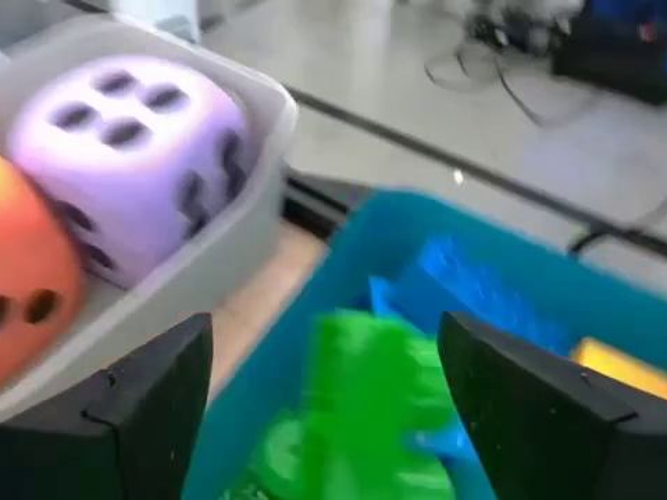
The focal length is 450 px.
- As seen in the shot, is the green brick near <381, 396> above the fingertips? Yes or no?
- no
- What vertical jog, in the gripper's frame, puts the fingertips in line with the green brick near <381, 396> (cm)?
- 3 cm down
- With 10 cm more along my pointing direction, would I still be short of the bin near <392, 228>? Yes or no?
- no
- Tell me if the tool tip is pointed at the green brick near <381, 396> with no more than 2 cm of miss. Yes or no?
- no
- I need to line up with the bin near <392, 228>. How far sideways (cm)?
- 3 cm to the right
